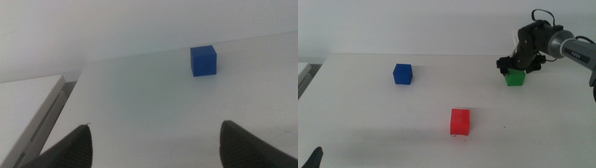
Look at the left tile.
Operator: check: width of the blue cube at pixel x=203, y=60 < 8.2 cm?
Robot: yes
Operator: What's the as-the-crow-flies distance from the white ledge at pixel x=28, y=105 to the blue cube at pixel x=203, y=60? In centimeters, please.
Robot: roughly 40.5 cm
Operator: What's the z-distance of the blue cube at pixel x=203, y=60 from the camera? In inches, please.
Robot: roughly 17.6 in
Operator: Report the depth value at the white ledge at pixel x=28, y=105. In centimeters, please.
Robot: roughly 48.3 cm
